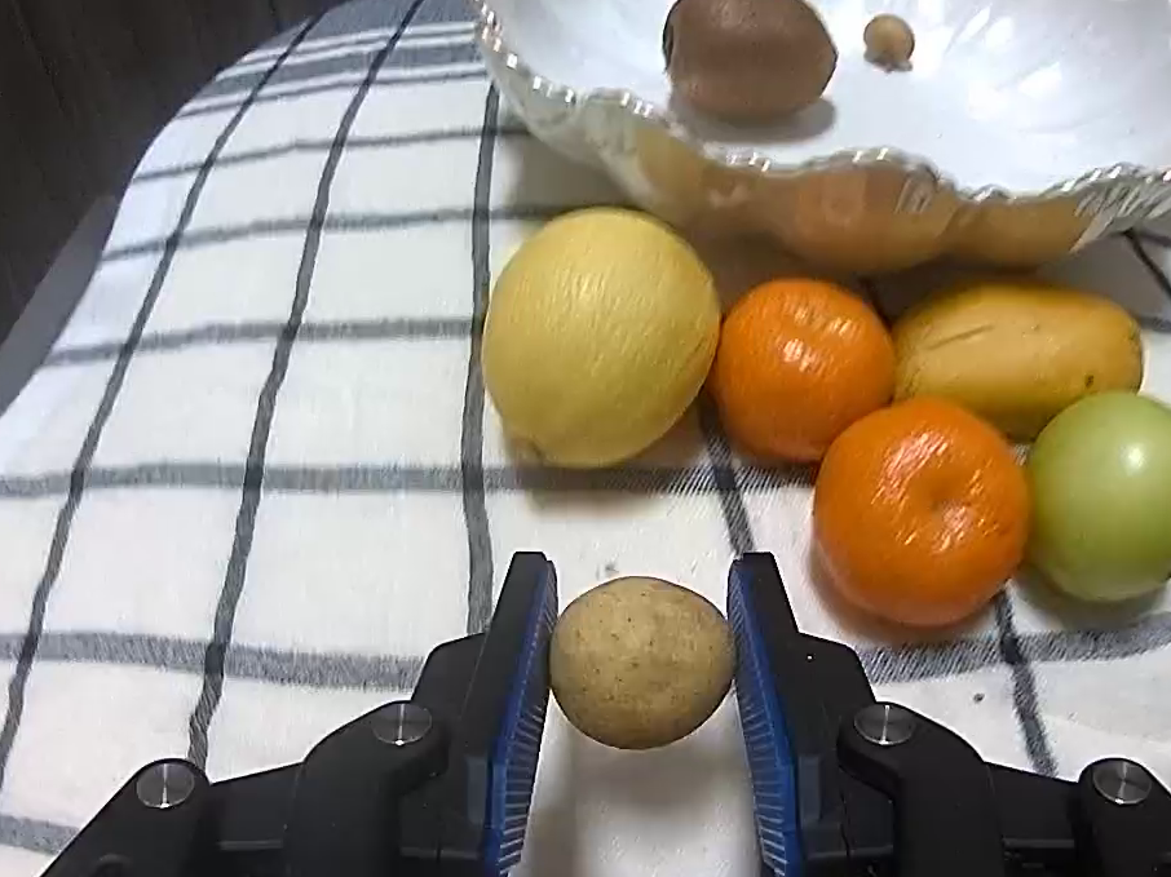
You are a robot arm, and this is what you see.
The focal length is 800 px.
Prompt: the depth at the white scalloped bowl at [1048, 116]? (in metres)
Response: ~0.295 m

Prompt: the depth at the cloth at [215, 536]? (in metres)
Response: ~0.181 m

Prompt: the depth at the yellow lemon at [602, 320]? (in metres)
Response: ~0.169 m

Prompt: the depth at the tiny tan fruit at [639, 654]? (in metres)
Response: ~0.101 m

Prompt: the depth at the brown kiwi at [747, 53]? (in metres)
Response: ~0.258 m

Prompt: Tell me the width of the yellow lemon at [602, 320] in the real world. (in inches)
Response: ~2.1 in

